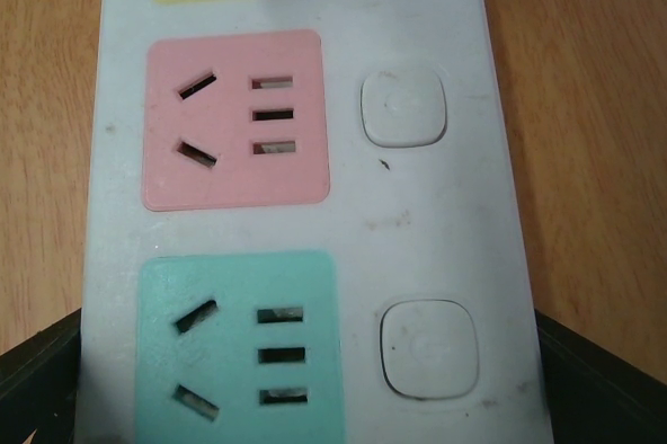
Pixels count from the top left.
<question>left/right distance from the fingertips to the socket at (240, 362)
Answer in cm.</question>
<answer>Relative to the jaws, the side-to-side position of the socket at (240, 362) is 1.1 centimeters left.</answer>
